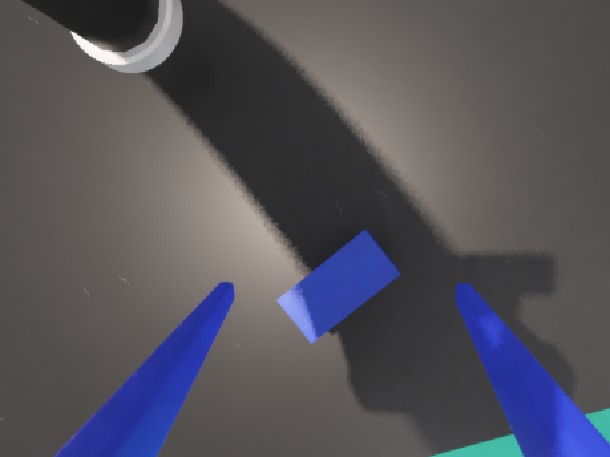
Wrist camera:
When pixel column 24, row 342 and the block located at column 339, row 286 are compared by distance to the camera, the closer is the block located at column 339, row 286.
Pixel column 247, row 318 appears at a camera distance of thirteen inches.
The distance separating pixel column 327, row 283 and pixel column 508, row 72 is roughly nine inches.
Of pixel column 177, row 130 and pixel column 327, row 283, the more remote from the camera is pixel column 177, row 130.
The camera sees pixel column 533, row 280 at a depth of eleven inches.
The camera sees pixel column 303, row 76 at a depth of thirteen inches.
Relative to the camera, pixel column 508, row 72 sits at a depth of twelve inches.
The real-world distance between the block located at column 339, row 286 and pixel column 533, row 280 is approximately six inches.
